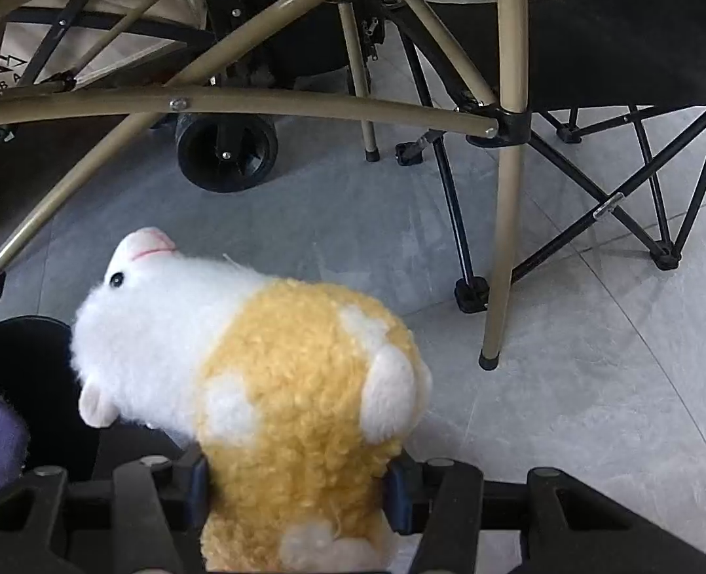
closer to camera: the surface at (253, 92) or the plush hamster at (271, 377)? The plush hamster at (271, 377).
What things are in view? A plush toy, black gripper jaws, folding chair frames, a black wheel, a dark container and a grey tiled floor are in view.
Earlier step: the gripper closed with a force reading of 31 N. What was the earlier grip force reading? The earlier grip force reading was 31 N.
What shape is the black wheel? Round
Am I right that the surface at (222, 62) is closer to the camera than the surface at (454, 301), or not? Reply YES or NO. YES.
Are the camera and the surface at (501, 466) separated by more than 36 in? Reply YES or NO. NO.
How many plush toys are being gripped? Just one
Please report the distance between the lens and the surface at (571, 176). No need to be exact. 18 in.
